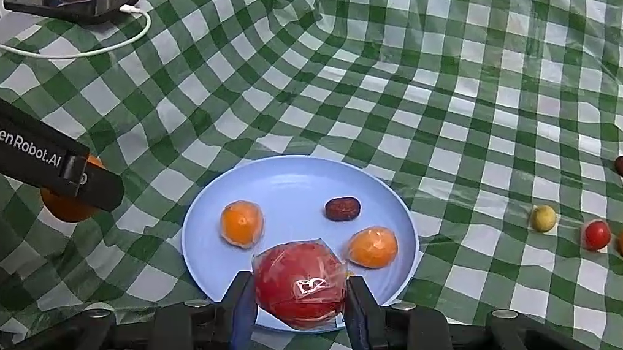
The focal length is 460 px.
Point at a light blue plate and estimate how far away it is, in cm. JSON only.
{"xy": [290, 189], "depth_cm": 44.6}
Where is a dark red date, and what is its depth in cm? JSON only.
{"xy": [344, 208], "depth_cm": 41.4}
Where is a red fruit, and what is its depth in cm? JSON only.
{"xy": [596, 236], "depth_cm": 38.0}
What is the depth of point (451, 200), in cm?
44.5
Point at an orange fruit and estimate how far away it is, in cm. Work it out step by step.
Location: (242, 222)
Opposite edges: (241, 200), (241, 247)
Apparent span = 247 - 200 = 47 px
Real span ~ 3.9 cm
Depth = focal length * real span / apparent span = 460 * 3.9 / 47 = 38.2 cm
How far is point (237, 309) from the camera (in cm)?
11.2
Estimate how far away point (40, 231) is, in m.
0.315
